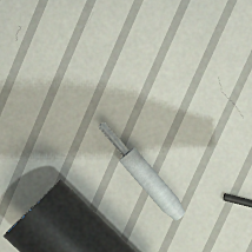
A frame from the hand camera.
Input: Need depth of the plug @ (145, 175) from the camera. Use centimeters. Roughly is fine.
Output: 22 centimeters.
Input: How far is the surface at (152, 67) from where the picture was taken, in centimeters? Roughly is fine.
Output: 22 centimeters.
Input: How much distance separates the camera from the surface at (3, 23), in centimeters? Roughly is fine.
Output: 22 centimeters.
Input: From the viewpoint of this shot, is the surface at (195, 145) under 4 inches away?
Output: No.
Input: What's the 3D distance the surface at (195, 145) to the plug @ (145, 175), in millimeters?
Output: 28 millimeters.
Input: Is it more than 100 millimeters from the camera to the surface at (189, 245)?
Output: Yes.
